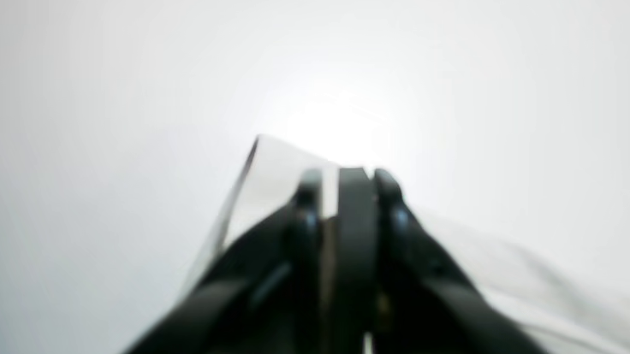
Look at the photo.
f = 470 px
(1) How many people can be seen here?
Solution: There are no people in view.
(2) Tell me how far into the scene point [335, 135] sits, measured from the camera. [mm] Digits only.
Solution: 222
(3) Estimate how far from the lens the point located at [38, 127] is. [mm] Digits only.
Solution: 198
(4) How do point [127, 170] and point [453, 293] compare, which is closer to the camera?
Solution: point [453, 293]
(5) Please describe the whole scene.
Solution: Dark, blurred shapes that look like a gripper rise from the bottom of the view. Behind them is a white or pale grey item with a corner pointing up, possibly cloth or paper. The rest of the scene is a plain, bright, whitish surface.
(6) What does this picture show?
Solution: It shows a blurry close view of dark gripper parts in front of a pale, thin-looking item with a pointed corner, against a whitish background.
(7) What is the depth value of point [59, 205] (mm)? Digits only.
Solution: 187
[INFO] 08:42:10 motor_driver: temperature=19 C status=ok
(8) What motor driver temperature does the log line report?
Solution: The log line reports 19 C.
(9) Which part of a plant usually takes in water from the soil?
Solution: The roots usually take in water from the soil.
